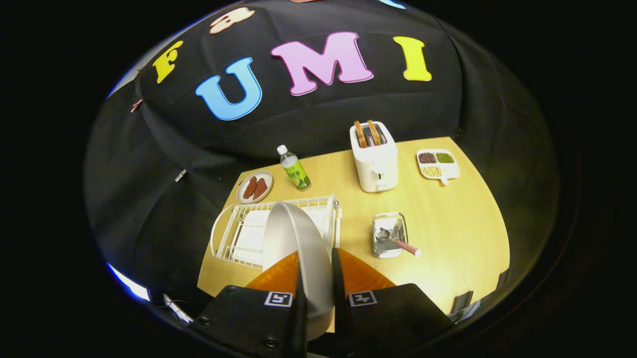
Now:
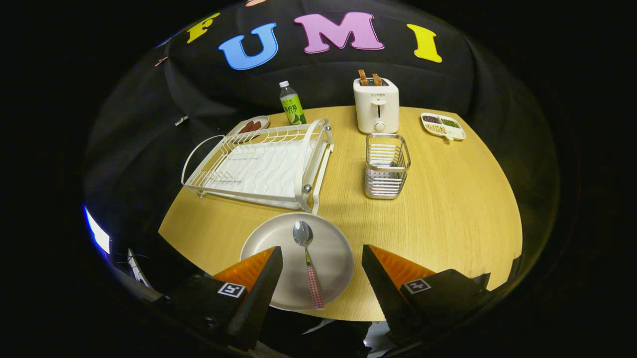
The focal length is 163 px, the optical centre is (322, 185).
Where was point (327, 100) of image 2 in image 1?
[323, 146]
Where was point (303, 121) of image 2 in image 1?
[308, 183]
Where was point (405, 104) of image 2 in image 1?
[399, 138]
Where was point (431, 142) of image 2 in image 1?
[427, 187]
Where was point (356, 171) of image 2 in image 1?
[364, 232]
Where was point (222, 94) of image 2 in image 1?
[215, 145]
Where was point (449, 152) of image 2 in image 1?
[444, 195]
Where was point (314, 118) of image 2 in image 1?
[316, 171]
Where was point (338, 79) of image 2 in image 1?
[331, 124]
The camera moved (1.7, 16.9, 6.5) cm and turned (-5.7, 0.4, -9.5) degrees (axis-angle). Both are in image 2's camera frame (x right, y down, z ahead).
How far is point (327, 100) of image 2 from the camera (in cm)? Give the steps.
In image 1: (323, 146)
Lens distortion: too large to triangulate
Depth: about 68.6 cm
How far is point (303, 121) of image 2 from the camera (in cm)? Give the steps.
In image 1: (308, 183)
Lens distortion: too large to triangulate
Depth: about 52.9 cm
